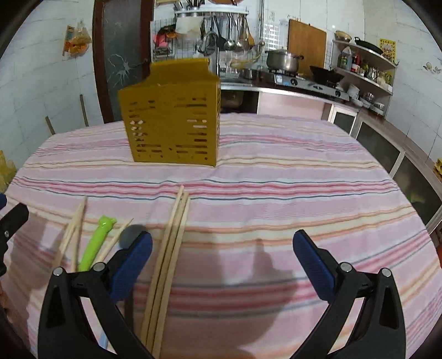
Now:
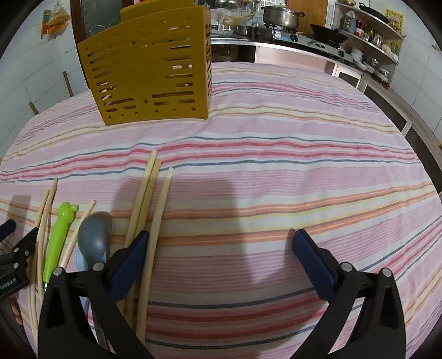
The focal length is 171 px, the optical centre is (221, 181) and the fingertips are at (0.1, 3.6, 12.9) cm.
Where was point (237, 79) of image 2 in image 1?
[239, 132]
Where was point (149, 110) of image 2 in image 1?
[172, 155]
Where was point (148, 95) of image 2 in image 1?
[173, 145]
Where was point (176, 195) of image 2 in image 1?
[193, 217]
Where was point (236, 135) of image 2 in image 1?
[235, 180]
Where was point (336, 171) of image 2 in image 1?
[307, 204]
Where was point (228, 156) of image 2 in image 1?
[230, 195]
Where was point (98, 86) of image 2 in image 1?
[133, 131]
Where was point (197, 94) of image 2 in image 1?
[209, 148]
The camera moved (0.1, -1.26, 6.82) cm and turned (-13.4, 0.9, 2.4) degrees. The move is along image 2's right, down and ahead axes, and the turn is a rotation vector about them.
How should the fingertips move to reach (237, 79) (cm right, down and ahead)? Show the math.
Match in image 1: (239, 132)
Lens distortion: too large to triangulate
Depth by eye ≈ 24.6 cm
Right of the camera ≈ 2.7 cm
Down from the camera ≈ -17.0 cm
Offset = (right, down, depth) - fingertips = (2.7, -17.0, 24.6) - (0.1, 3.6, 12.9) = (2.6, -20.6, 11.7) cm
Between the fingers? no
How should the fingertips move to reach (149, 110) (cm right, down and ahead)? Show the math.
Match in image 1: (172, 155)
Lens distortion: too large to triangulate
Depth by eye ≈ 17.8 cm
Right of the camera ≈ -8.6 cm
Down from the camera ≈ -8.5 cm
Offset = (right, down, depth) - fingertips = (-8.6, -8.5, 17.8) - (0.1, 3.6, 12.9) = (-8.7, -12.1, 4.9) cm
Between the fingers? no
